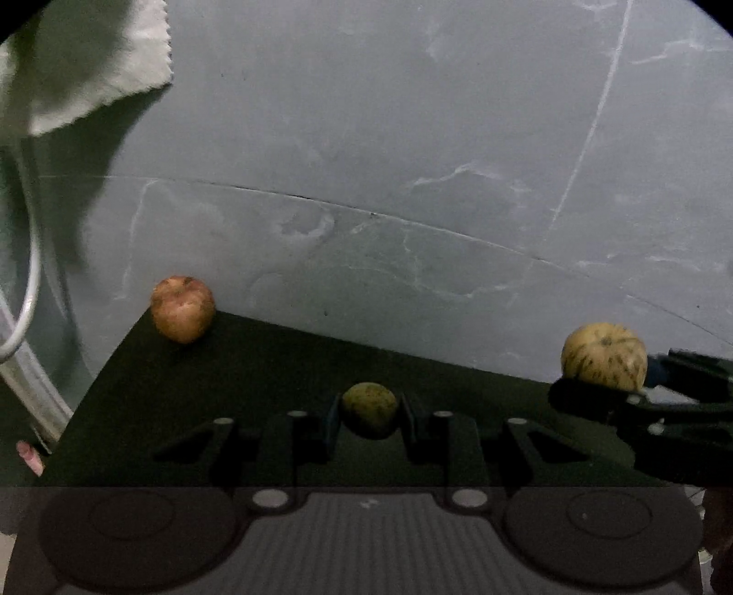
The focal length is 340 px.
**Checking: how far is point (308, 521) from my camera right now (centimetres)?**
4.9 cm

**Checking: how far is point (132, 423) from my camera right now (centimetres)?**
19.4 cm

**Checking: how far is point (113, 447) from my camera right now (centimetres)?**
17.5 cm

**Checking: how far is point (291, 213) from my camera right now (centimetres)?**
25.3 cm

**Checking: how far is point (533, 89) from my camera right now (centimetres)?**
17.4 cm

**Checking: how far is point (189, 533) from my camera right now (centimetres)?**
4.1 cm

